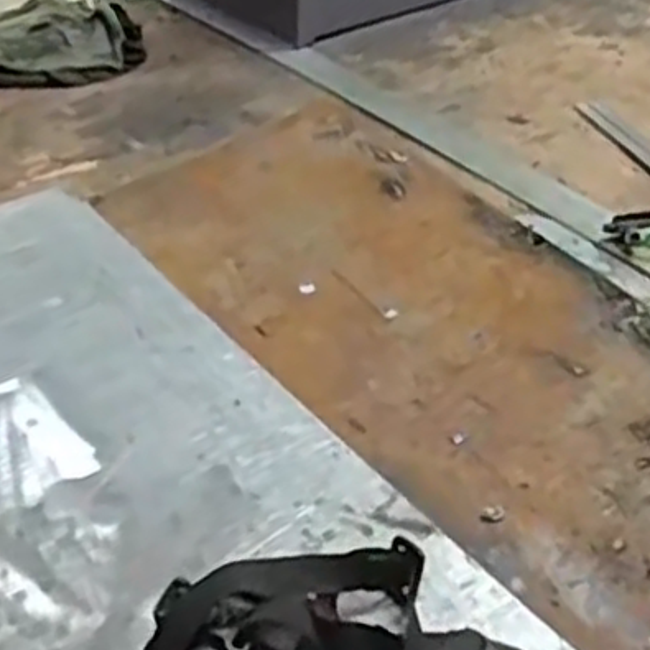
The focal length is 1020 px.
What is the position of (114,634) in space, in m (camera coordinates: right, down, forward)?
(-0.080, 0.118, 0.408)

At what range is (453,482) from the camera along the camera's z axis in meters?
0.475

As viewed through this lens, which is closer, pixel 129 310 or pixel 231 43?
pixel 129 310

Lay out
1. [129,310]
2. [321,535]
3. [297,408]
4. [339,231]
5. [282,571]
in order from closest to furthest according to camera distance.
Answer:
[282,571] < [321,535] < [297,408] < [129,310] < [339,231]

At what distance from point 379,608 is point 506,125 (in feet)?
1.563

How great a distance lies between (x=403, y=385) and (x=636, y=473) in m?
0.123

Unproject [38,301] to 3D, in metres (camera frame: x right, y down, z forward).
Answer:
(-0.154, -0.013, 0.565)

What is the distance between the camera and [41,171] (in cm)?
72.7

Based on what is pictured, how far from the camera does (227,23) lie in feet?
3.109

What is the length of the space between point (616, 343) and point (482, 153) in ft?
0.836

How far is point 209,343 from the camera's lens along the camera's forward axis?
0.537 metres

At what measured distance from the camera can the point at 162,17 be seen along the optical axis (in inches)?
38.30

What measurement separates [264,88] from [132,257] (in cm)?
29.5

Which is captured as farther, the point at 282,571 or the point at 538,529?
the point at 538,529

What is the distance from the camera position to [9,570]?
1.406ft

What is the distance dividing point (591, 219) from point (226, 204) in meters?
0.243

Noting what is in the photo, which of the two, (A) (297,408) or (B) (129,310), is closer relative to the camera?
(A) (297,408)

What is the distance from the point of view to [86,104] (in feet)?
2.635

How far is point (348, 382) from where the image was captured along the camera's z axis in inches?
20.67

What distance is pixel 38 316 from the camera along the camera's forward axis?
0.554 meters

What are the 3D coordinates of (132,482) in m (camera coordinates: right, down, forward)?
(-0.085, 0.070, 0.467)

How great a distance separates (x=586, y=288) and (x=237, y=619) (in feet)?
0.954

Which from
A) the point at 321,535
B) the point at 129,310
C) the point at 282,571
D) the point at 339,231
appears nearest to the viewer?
the point at 282,571
